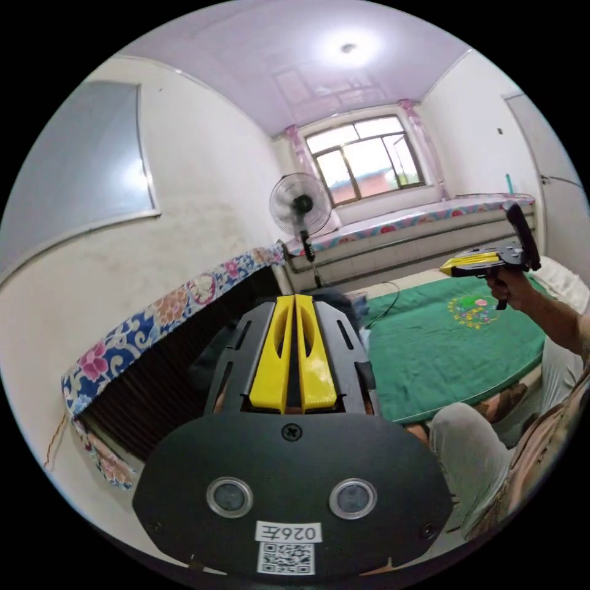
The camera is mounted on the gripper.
Which of these two is further from the camera: pixel (393, 248), pixel (337, 453)?
Answer:
It would be pixel (393, 248).
How far do you reckon pixel (312, 448) is from pixel (350, 285) in feet?
Answer:
About 6.5 feet.
How do pixel (282, 448) and pixel (350, 285) compare, which is closer to the camera?
Answer:
Pixel (282, 448), I think.
Can you tell how far pixel (397, 230) is from the camera in feet?
Answer:
Close to 5.2 feet.
nearer the camera? pixel (416, 221) or pixel (312, 448)
Answer:
The closer one is pixel (312, 448).
what is distance between pixel (416, 221) and pixel (337, 453)
Use feet.
Answer:
Roughly 6.8 feet in a straight line.
